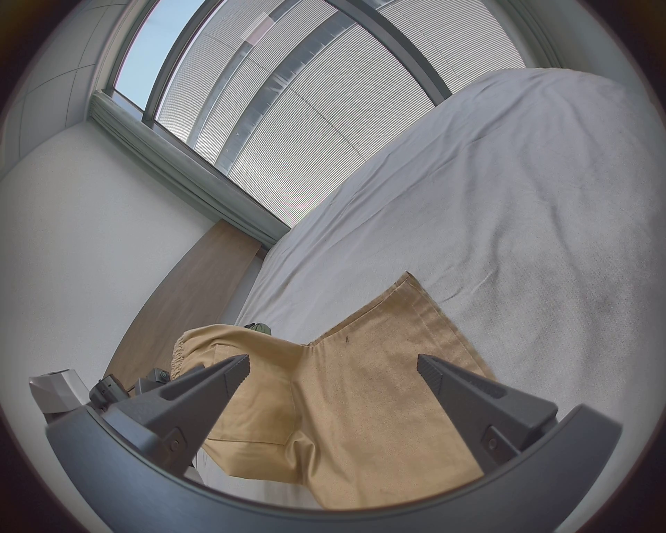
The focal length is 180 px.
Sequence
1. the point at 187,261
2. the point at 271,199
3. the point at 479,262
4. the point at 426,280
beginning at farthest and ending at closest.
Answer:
the point at 271,199 > the point at 187,261 > the point at 426,280 > the point at 479,262

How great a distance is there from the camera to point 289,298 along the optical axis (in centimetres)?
54.9

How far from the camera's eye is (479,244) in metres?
0.191

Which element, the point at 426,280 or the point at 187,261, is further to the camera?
the point at 187,261

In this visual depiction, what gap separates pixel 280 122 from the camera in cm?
92.0

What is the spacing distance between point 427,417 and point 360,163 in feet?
4.137

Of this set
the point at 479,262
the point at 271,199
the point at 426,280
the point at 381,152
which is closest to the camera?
the point at 479,262

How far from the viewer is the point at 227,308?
0.983 meters

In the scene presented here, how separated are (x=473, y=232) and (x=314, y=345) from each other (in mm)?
321

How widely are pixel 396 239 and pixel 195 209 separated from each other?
1545 millimetres

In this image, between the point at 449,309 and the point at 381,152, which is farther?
the point at 381,152

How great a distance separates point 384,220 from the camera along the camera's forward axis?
1.319 ft

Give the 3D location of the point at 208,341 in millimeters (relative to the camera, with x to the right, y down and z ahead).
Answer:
(-170, 102, 206)

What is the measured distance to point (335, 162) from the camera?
1081mm

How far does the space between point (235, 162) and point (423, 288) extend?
1.423 meters

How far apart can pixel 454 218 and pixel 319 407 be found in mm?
354

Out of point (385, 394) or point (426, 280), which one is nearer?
point (385, 394)

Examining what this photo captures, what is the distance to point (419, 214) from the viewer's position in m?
0.319

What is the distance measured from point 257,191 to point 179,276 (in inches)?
31.25

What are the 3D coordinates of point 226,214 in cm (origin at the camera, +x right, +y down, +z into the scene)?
(-80.0, -39.1, 120.6)

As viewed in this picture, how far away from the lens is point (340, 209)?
2.292 feet

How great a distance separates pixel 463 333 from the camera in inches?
6.16

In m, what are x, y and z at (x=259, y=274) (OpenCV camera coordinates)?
(-0.477, 0.053, 1.133)
